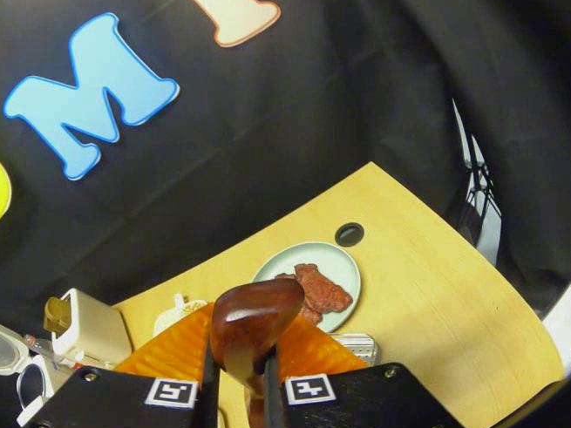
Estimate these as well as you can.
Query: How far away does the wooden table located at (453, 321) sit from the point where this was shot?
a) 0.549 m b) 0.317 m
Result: b
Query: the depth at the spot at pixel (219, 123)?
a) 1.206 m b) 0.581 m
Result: b
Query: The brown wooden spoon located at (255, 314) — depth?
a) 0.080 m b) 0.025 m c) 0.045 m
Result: a
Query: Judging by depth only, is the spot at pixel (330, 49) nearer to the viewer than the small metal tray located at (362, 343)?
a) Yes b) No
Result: b
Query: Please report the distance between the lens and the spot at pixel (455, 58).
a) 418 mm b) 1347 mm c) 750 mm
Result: a
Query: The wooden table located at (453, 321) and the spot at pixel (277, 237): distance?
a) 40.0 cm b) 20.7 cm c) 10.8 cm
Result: a
